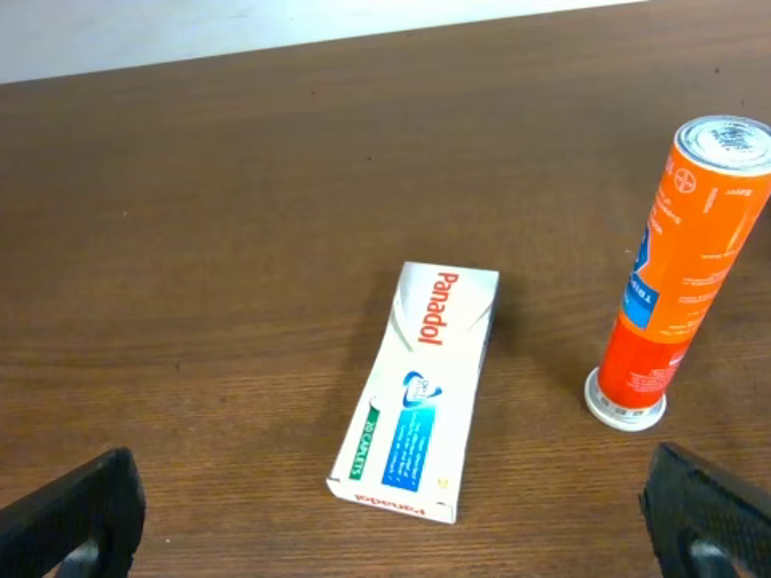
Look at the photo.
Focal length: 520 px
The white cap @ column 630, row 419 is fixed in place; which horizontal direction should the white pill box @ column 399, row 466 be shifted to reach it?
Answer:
right
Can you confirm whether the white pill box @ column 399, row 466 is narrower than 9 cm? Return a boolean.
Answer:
true
